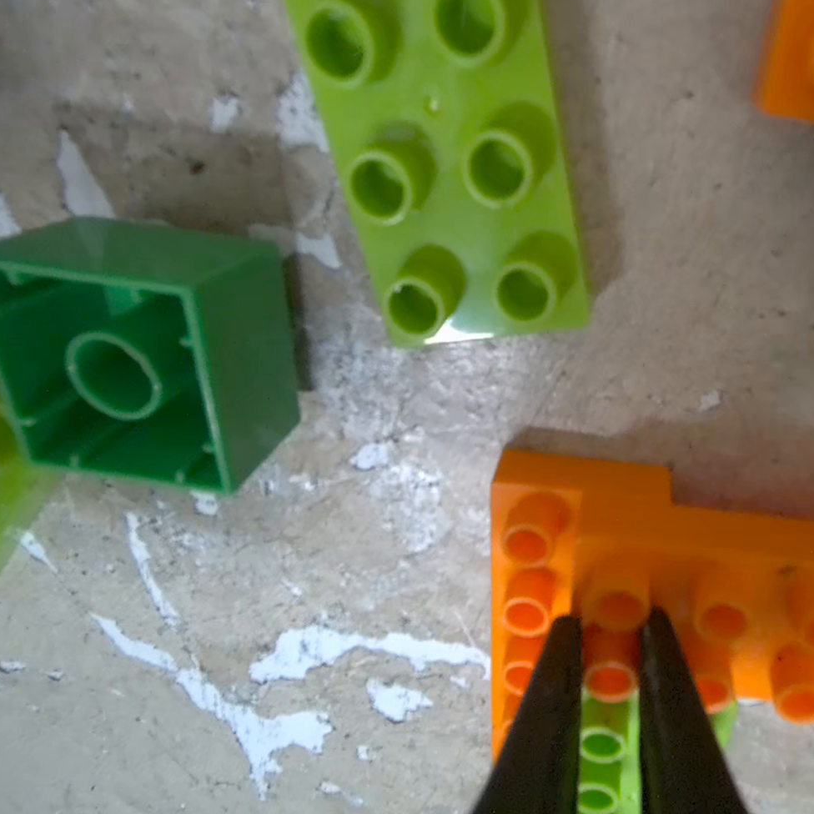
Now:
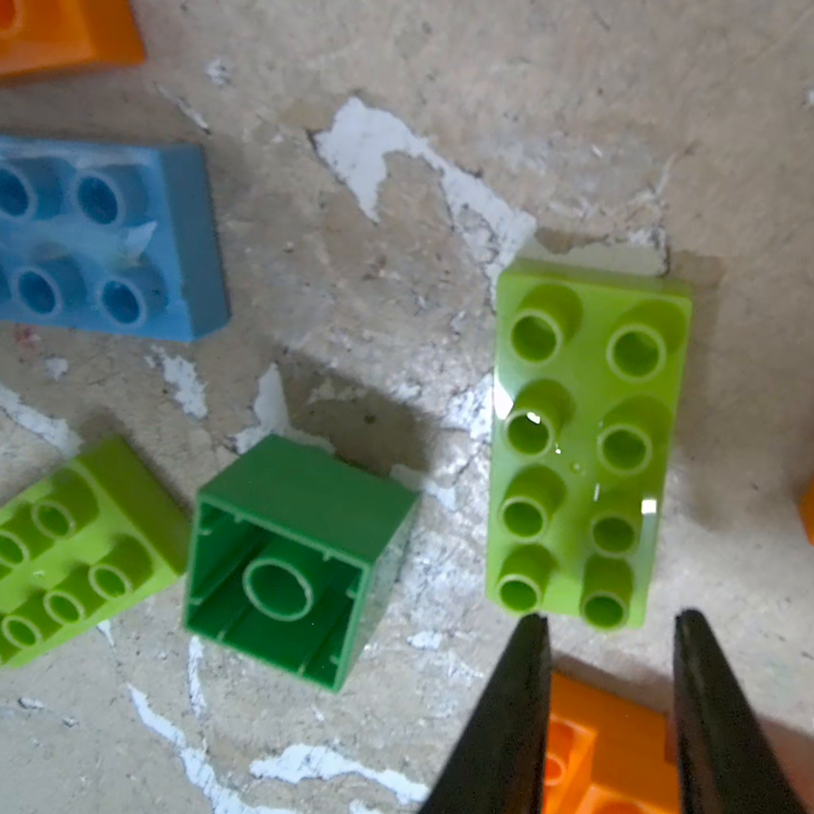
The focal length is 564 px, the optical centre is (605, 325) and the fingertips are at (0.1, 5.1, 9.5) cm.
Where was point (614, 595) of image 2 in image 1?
[530, 266]
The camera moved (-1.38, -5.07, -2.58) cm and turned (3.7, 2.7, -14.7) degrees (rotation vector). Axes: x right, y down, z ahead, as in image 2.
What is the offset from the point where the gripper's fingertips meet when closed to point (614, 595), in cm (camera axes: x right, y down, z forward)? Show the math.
Same point in image 1: (530, 266)
Lens distortion: small
Corrected for the turn = (530, 266) rotated by (-3.7, -2.7, 14.7) degrees = (516, 281)
Disparity in y = 281 - 595 = -314 px
Pixels from centre = 281 - 325 = -44 px
Depth = (focal length * move down - pixels from centre * move ahead) / disparity = (564 * (-5.07) - (-44) * (-2.58)) / (-314) = (-2859.48 - 113.52) / (-314) = -2973 / (-314) = 9.5 cm
Right of the camera ~ 0.1 cm
Down from the camera ~ 4.2 cm
From the fingertips = (right, down, depth) - fingertips = (0.1, 4.2, 9.5) - (0.1, 5.1, 9.5) = (0.0, -0.9, 0.0) cm
Between the fingers? yes
